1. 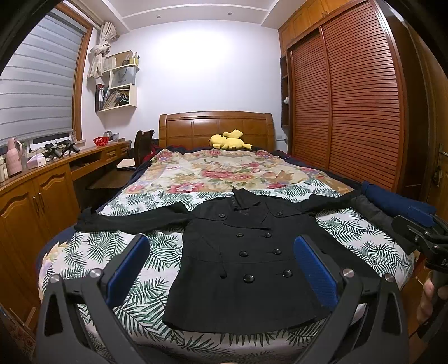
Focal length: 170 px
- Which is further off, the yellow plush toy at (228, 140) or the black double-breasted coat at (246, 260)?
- It's the yellow plush toy.
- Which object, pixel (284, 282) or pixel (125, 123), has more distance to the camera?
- That would be pixel (125, 123).
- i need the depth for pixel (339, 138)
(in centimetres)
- Looks like 105.5 cm.
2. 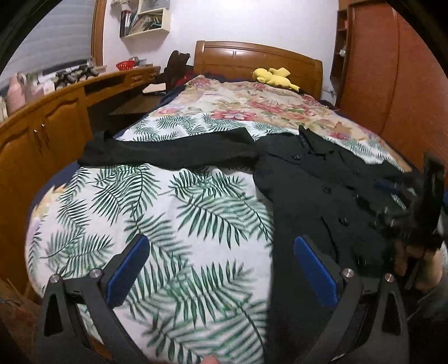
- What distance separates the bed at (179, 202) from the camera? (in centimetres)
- I'd estimate 27.3 cm.
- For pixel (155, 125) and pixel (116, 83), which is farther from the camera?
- Pixel (116, 83) is deeper.
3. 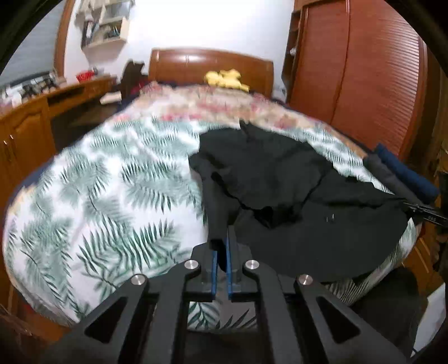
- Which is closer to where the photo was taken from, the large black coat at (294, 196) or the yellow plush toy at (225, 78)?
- The large black coat is in front.
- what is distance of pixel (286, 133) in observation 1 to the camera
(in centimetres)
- Pixel (286, 133) in observation 1 sits about 222.7 cm away.
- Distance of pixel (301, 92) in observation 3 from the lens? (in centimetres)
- 146.1 cm or so.
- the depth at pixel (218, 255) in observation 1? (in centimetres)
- Roughly 41.2 cm.
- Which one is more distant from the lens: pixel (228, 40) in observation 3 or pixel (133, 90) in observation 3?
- pixel (228, 40) in observation 3
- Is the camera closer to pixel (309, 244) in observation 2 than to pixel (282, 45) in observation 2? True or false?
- true
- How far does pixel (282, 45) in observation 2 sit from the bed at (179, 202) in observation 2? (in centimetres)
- My estimate is 211.2 cm.
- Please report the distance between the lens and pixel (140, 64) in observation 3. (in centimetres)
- Around 111.9 cm.
